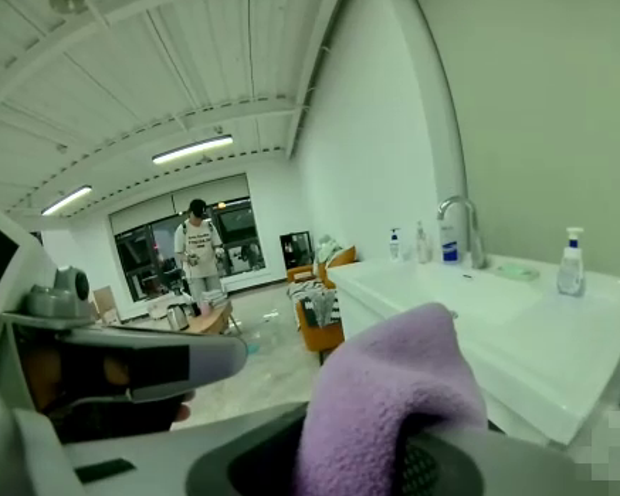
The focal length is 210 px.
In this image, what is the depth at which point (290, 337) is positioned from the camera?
2.026 m

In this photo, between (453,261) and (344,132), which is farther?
(344,132)

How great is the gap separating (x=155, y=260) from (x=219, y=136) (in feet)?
10.343

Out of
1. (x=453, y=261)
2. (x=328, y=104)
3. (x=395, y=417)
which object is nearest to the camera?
(x=395, y=417)

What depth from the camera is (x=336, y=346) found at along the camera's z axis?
1411 millimetres

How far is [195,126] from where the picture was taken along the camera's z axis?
2638 millimetres

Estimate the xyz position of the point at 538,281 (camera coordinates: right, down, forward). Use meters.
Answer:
(0.628, 0.057, 0.401)

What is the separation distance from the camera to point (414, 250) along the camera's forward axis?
1082 millimetres

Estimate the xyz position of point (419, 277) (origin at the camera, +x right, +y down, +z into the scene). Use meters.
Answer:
(0.394, 0.095, 0.713)

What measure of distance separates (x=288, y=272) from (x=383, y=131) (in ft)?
7.024

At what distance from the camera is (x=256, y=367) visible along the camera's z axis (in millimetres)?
1599

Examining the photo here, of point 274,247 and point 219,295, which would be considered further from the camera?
point 274,247

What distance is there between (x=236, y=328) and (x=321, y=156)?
7.491 ft

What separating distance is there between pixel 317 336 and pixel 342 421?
56.50 inches

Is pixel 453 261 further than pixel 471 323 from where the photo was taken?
Yes

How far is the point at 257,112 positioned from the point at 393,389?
3.329 metres

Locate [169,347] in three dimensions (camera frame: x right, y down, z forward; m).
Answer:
(-0.071, 0.045, 0.091)

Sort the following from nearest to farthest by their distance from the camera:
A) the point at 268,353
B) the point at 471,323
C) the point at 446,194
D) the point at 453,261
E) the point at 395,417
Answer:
the point at 395,417 < the point at 471,323 < the point at 453,261 < the point at 446,194 < the point at 268,353

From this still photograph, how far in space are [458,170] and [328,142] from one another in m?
1.657

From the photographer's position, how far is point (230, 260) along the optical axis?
176.30 inches

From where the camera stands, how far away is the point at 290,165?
444.9 cm

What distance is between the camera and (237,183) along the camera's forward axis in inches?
174.78

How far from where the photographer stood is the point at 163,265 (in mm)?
4431
